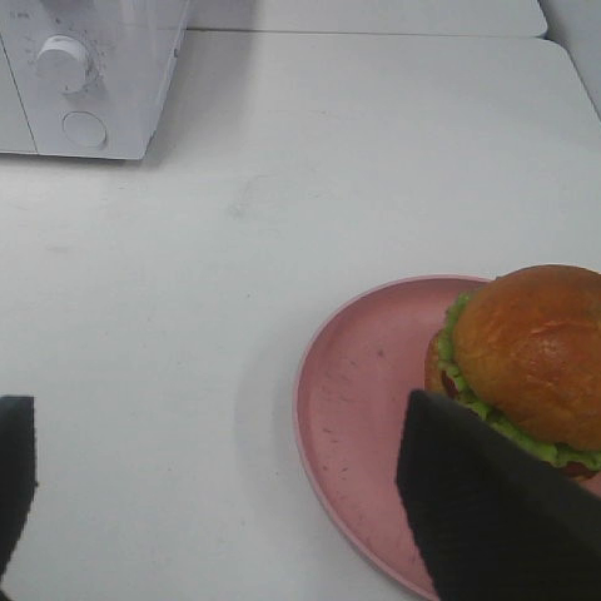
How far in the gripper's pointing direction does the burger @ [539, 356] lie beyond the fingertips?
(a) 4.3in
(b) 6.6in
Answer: (b) 6.6in
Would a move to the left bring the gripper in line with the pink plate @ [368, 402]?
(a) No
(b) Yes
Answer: (a) No
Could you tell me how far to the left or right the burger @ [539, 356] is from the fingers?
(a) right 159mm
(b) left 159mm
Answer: (a) right 159mm
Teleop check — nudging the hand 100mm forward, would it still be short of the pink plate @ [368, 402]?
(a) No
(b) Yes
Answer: (b) Yes
